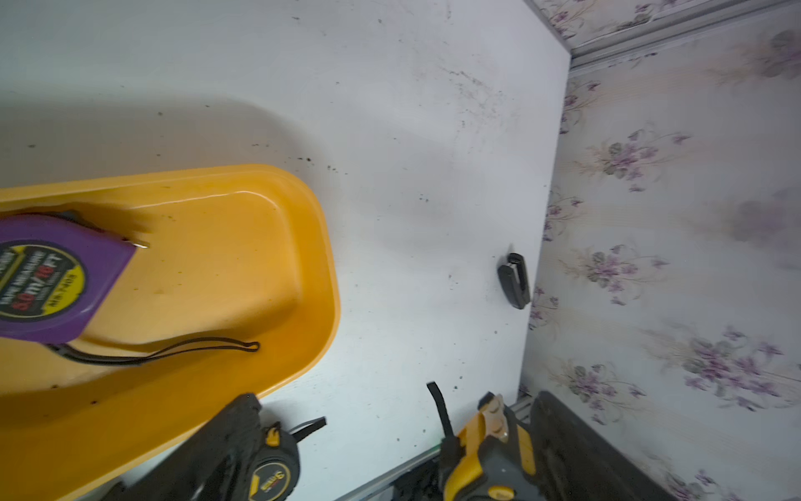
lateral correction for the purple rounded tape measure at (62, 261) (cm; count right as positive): -20.0
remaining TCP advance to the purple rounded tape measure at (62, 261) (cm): 8.4
